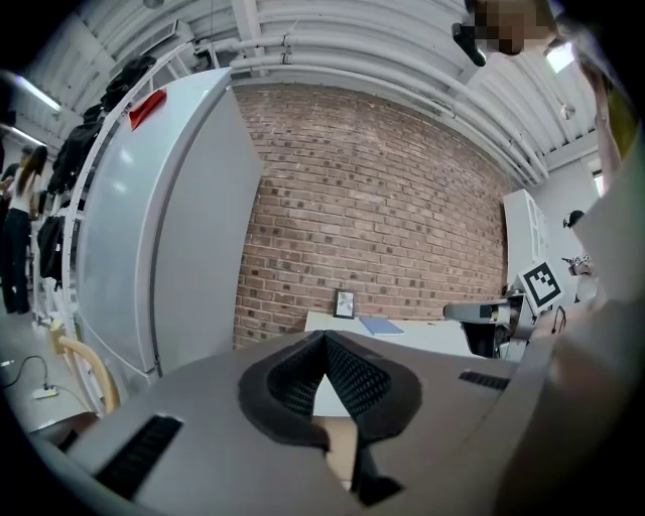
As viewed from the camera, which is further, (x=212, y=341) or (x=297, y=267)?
(x=297, y=267)

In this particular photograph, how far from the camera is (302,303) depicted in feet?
2.61

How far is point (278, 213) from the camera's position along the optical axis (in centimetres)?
80.8

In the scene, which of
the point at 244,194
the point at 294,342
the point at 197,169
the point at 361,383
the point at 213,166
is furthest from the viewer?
the point at 244,194

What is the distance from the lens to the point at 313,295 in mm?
801

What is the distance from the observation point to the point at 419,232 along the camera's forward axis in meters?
0.85

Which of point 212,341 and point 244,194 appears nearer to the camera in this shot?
point 212,341

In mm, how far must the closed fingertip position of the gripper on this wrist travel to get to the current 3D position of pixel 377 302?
801

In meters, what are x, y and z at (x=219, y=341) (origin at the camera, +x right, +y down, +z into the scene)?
(-0.452, 0.367, 0.552)

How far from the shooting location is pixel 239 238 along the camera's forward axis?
0.67m

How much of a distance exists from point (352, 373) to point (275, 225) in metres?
0.82

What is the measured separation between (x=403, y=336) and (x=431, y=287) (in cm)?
46.2

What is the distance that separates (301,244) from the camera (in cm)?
80.9

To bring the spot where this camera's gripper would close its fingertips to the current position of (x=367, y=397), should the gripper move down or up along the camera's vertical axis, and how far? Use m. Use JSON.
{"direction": "down", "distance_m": 0.017}

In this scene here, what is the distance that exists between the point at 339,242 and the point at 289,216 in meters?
0.31

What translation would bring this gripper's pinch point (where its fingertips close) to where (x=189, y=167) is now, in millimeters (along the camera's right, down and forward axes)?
(-338, -282, 168)

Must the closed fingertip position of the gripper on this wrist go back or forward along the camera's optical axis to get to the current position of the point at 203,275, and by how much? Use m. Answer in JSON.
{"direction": "forward", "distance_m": 0.317}

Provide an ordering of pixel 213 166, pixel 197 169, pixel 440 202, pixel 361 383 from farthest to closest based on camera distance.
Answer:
pixel 440 202, pixel 213 166, pixel 197 169, pixel 361 383

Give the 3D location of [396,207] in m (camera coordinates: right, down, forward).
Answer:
(0.460, -0.316, 0.852)

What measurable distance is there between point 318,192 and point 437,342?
0.95 meters

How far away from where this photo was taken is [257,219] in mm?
800

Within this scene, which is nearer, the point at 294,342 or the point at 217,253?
the point at 294,342

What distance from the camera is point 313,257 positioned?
2.657ft

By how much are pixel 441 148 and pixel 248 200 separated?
1.52m

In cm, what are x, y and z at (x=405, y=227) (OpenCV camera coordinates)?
(51.3, -19.1, 85.0)

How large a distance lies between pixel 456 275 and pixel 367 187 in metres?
0.86

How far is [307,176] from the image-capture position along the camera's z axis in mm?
827
